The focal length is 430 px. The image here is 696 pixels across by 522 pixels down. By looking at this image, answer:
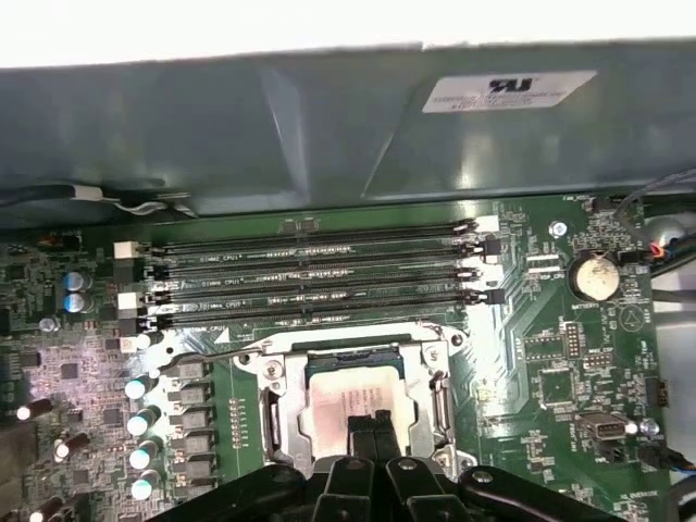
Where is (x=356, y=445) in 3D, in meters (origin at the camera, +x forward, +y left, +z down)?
(0.139, -0.003, 0.058)

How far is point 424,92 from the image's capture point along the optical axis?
83 millimetres

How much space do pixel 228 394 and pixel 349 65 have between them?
15.5 centimetres

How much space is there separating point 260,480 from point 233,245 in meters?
0.107

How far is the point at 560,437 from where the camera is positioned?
0.642ft

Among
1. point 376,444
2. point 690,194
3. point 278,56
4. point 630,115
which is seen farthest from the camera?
point 690,194

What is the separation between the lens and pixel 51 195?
13.5cm

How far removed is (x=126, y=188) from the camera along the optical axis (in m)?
0.144

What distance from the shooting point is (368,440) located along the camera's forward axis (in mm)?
140

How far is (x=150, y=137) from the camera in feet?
0.322

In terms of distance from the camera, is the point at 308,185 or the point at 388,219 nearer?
the point at 308,185

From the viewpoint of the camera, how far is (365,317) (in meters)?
0.191

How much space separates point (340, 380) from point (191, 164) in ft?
0.348

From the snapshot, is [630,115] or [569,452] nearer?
[630,115]

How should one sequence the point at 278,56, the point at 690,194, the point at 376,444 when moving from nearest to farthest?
1. the point at 278,56
2. the point at 376,444
3. the point at 690,194

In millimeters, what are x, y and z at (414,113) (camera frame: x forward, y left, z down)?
(93, -15, -33)

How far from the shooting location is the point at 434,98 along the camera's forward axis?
86mm

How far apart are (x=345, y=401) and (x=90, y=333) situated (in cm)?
11.3

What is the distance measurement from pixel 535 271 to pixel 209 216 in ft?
0.490

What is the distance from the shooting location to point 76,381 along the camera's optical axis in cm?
18.3

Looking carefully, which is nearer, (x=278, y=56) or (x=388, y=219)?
(x=278, y=56)

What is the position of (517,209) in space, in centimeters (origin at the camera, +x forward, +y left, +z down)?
(19.8, -7.9, -2.6)

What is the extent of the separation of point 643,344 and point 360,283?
0.447ft
